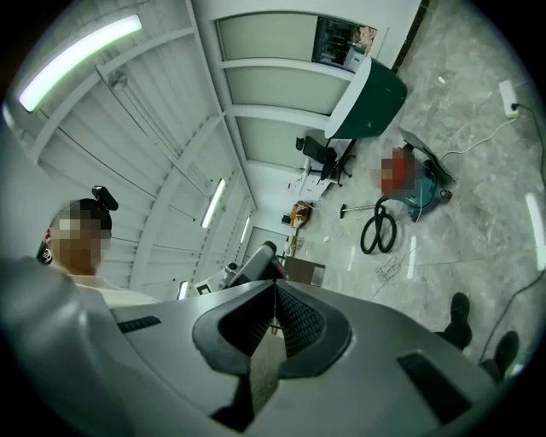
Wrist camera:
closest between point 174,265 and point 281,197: Point 174,265
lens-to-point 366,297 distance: 1.0m
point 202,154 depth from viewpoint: 2.3m
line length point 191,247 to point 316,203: 4.1m
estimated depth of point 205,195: 2.5m
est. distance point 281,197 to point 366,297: 4.6m
